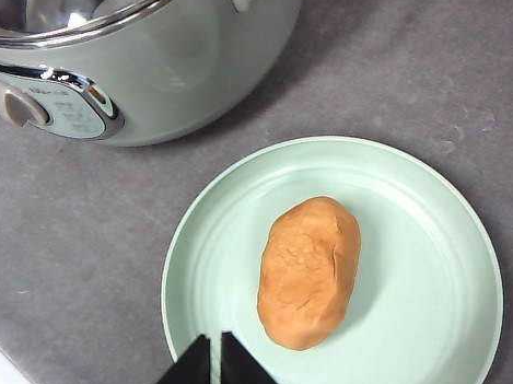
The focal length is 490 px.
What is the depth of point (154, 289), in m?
0.353
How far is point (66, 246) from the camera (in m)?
0.381
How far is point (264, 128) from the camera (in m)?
0.370
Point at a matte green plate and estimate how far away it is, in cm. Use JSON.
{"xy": [407, 358], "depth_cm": 29.6}
